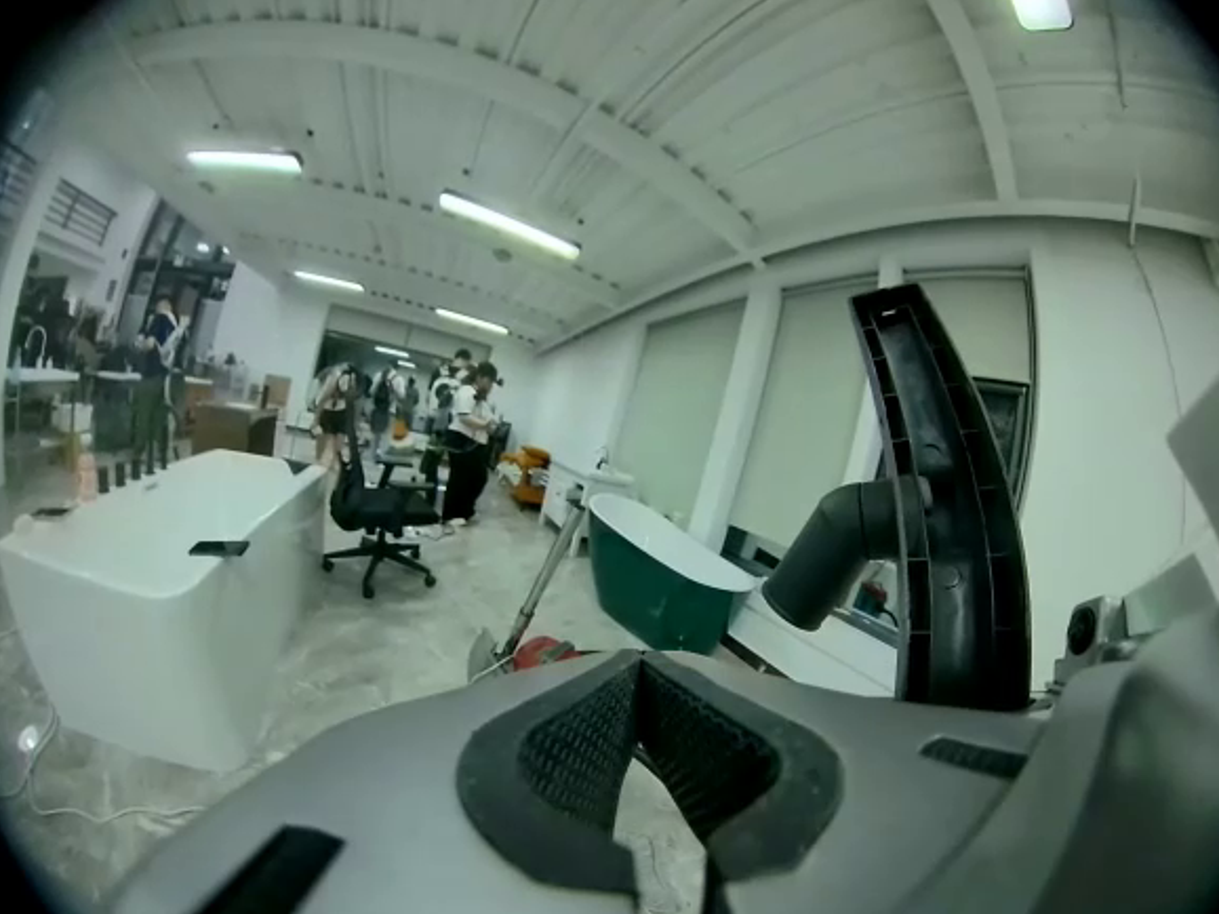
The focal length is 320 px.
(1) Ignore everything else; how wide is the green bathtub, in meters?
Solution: Close to 0.96 meters.
